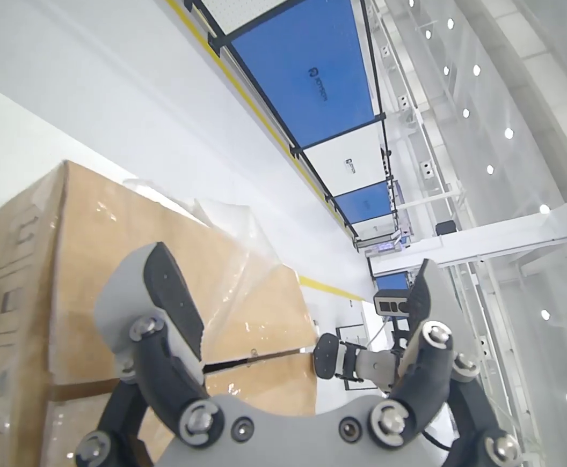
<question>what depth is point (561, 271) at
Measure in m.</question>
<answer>4.428 m</answer>
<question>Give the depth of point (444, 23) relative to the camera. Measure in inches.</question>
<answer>228.1 in</answer>
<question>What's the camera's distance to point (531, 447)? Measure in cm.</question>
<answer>438.3 cm</answer>
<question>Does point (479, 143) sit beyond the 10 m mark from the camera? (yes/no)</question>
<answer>No</answer>
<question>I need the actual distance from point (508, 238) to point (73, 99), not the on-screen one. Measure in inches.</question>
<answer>233.2 in</answer>
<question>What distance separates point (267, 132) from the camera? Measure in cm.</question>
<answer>258.8 cm</answer>
